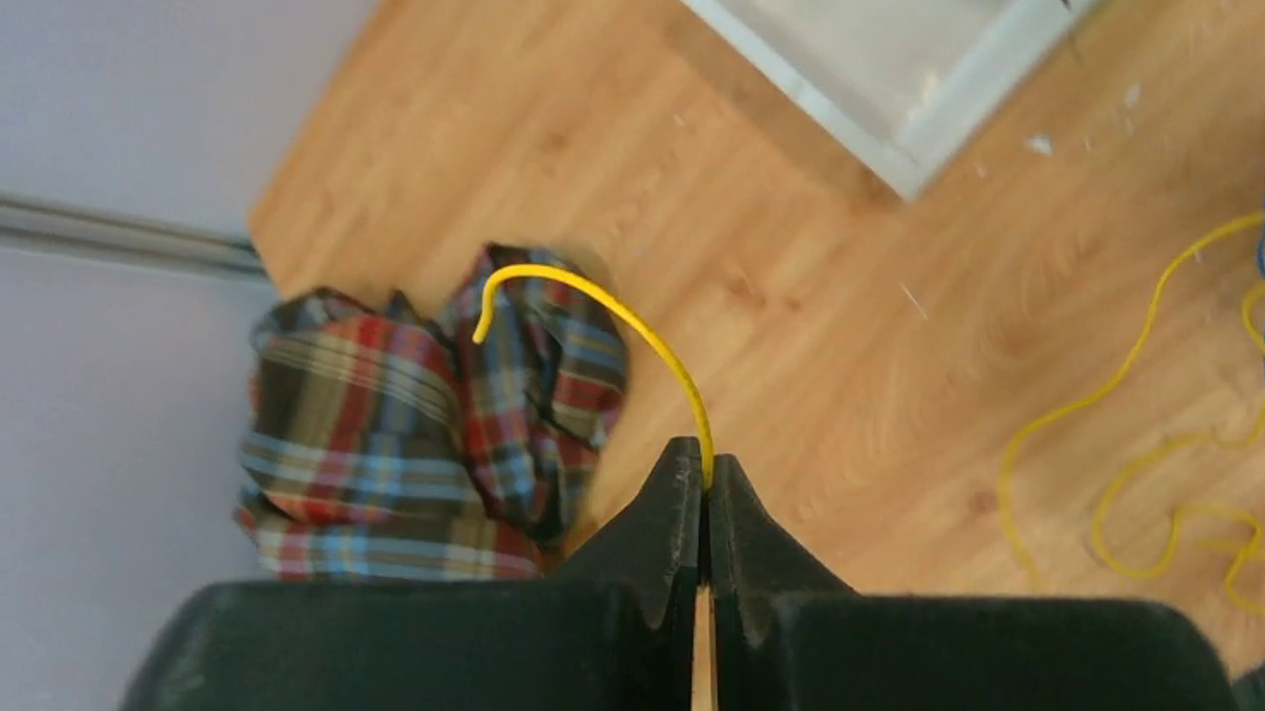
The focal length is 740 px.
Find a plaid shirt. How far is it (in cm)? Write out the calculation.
Location: (426, 437)
Opposite edges: (254, 410), (616, 414)
Span in the image = √((616 − 254)² + (414 − 410)²) = 362 px
Real span ≈ 21.3 cm
Distance from the camera = focal length × real span ÷ span in the image = 740 × 21.3 ÷ 362 = 43.5 cm
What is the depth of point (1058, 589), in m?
0.339
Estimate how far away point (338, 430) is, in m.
0.428
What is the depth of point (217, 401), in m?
0.577
